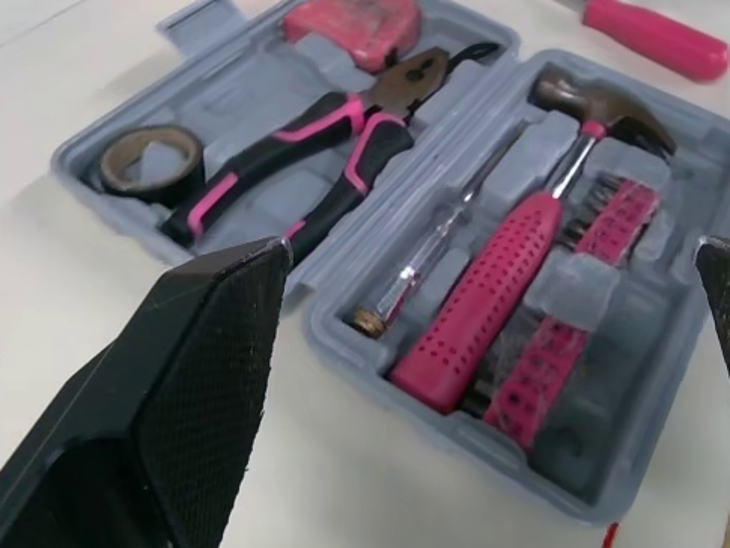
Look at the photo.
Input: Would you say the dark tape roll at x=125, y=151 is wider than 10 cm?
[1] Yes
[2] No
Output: 2
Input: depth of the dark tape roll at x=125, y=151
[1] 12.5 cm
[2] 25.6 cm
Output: 2
